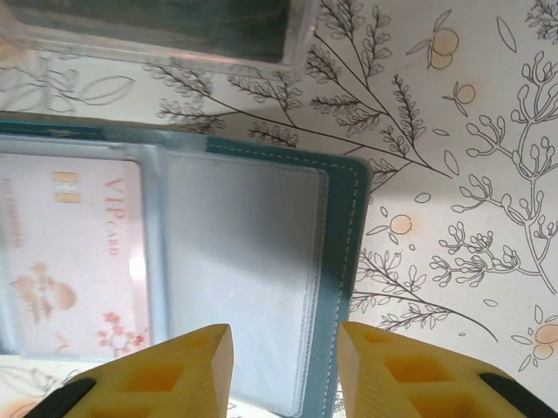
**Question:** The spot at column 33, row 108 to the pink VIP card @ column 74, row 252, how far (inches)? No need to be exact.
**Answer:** ~2 inches

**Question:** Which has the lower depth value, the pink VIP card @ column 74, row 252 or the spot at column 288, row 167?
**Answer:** the spot at column 288, row 167

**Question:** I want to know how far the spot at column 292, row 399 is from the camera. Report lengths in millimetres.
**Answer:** ~118 millimetres

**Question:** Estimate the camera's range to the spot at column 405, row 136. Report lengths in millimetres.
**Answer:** ~129 millimetres

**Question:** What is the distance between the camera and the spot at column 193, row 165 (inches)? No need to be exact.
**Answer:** ~5 inches

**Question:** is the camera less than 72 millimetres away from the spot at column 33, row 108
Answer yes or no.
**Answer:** no

